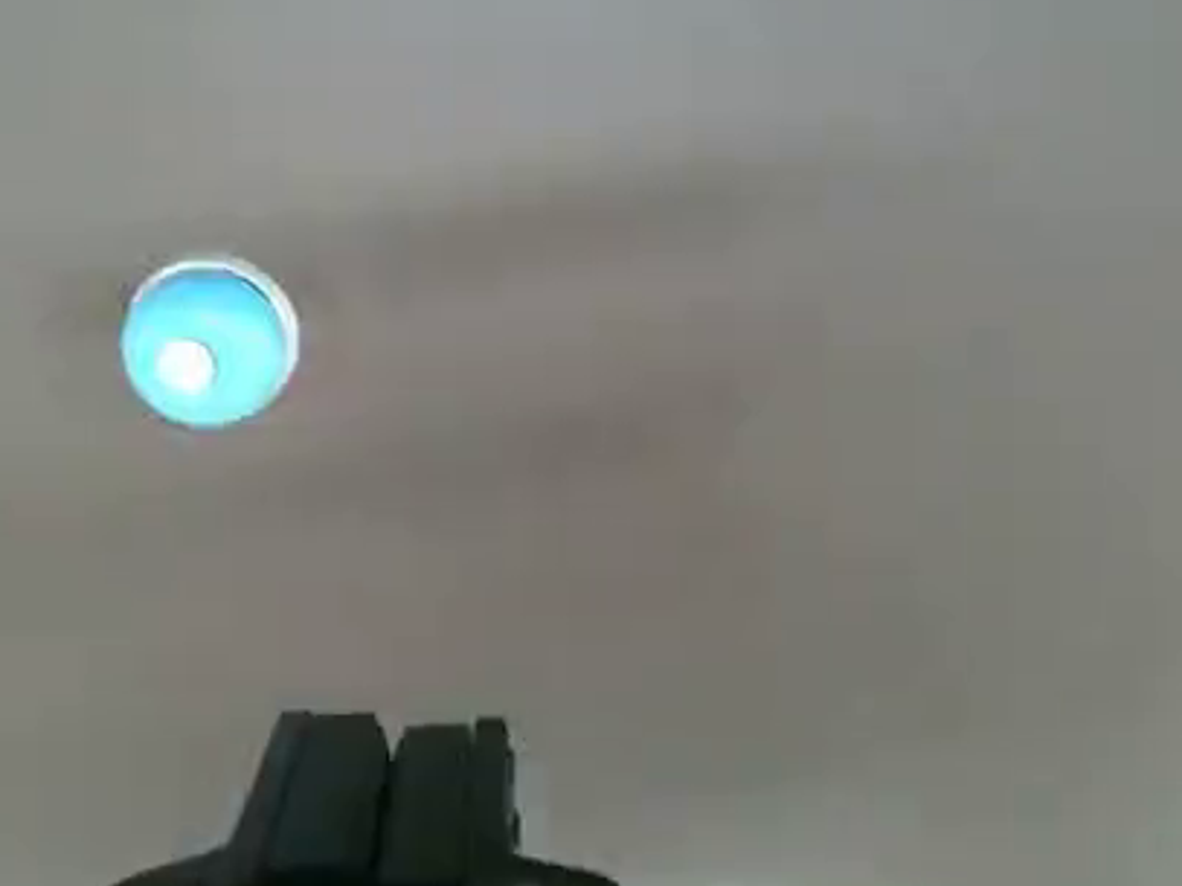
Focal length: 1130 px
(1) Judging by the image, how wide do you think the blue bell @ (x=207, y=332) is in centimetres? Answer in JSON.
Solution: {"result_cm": 6.3}
